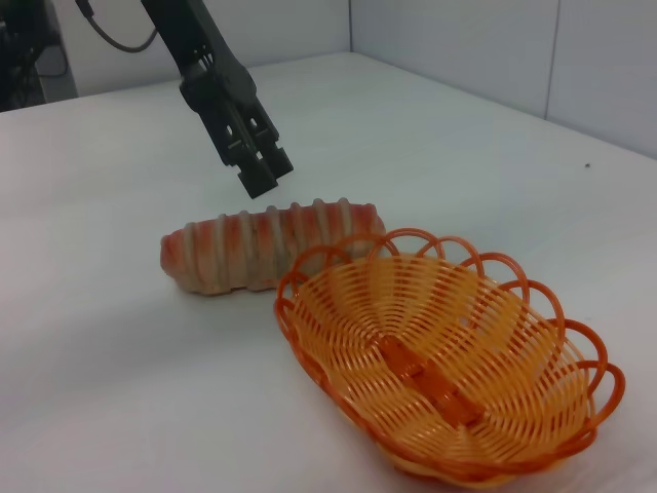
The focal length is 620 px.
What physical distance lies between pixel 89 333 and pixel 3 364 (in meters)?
0.047

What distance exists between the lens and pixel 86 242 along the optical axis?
47.2 centimetres

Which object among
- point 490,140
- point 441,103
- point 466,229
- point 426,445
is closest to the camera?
point 426,445

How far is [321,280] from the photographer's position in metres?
0.348

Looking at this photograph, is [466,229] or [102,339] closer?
[102,339]

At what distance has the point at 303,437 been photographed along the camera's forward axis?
0.288 metres

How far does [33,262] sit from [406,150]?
0.337 metres

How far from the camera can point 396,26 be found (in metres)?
0.855

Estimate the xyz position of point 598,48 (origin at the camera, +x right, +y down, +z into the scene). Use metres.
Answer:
(0.237, -0.179, 0.565)

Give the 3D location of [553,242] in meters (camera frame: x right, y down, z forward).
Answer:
(0.150, -0.003, 0.428)

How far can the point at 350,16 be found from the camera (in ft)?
3.157

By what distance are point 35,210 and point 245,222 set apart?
241mm

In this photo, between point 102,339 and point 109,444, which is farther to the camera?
point 102,339

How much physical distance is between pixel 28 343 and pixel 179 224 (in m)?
0.155

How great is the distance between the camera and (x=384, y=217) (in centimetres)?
47.8

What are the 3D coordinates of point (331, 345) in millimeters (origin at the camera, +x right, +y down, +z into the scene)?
(-2, 51, 325)

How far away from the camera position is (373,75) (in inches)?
33.57

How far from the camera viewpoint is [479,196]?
19.65 inches

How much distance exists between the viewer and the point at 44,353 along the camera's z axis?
0.355 meters

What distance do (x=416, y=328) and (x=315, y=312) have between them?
0.055m

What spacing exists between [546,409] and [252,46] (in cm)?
77.5

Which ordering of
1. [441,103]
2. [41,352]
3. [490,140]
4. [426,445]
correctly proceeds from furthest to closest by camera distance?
1. [441,103]
2. [490,140]
3. [41,352]
4. [426,445]
